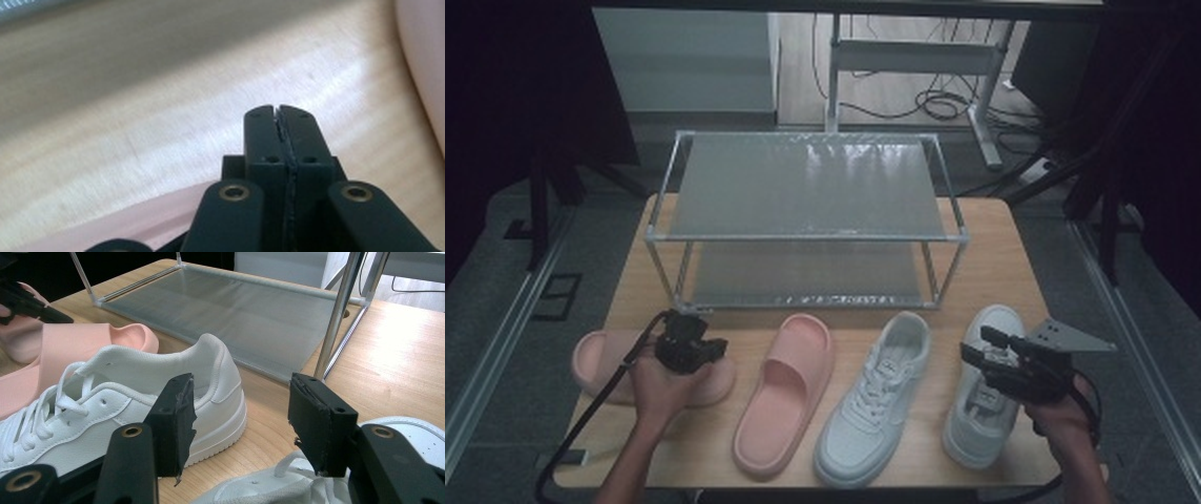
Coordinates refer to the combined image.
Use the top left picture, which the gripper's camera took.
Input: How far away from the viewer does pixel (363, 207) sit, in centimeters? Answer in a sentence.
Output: Pixel (363, 207) is at a depth of 7.0 cm.
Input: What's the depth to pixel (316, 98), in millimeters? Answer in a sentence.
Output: Seen from the camera, pixel (316, 98) lies at a depth of 145 mm.
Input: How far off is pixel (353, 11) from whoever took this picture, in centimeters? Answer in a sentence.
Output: Relative to the camera, pixel (353, 11) sits at a depth of 16.1 cm.
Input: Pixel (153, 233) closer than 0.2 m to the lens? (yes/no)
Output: Yes.
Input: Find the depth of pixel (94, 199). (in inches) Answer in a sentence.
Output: Pixel (94, 199) is at a depth of 5.0 in.
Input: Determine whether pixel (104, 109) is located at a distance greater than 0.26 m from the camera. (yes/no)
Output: No.
